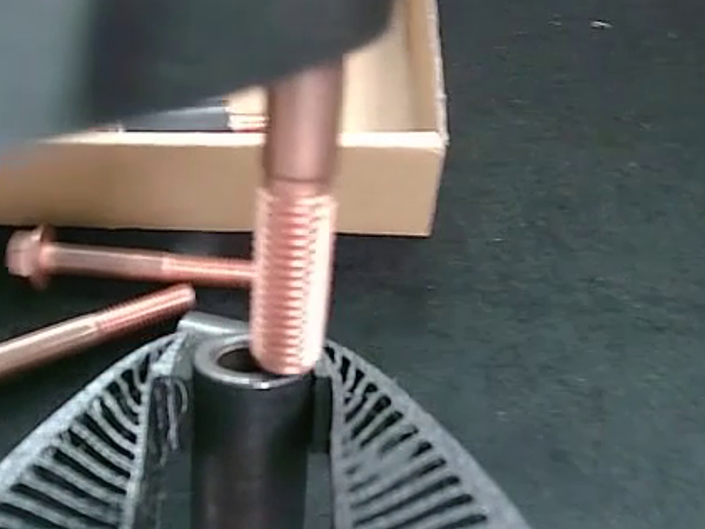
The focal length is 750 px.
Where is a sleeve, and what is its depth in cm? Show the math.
Pixel: (248, 483)
Opposite edges: (191, 459), (308, 467)
Size in the image = sqrt((308 - 191)**2 + (467 - 459)**2) = 117 px
True size ~ 1.9 cm
Depth = focal length * true size / size in the image = 750 * 1.9 / 117 = 12.2 cm
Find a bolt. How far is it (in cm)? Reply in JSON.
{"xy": [291, 277], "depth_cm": 11.2}
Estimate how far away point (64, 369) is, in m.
0.213
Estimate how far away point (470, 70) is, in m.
0.288
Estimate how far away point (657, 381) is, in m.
0.207
